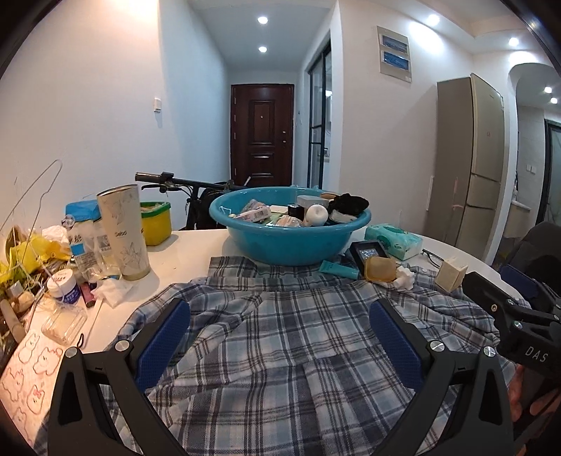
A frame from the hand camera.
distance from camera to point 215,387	16 centimetres
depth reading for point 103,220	27 centimetres
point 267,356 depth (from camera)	21 centimetres
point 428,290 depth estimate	30 centimetres
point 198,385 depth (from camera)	16 centimetres
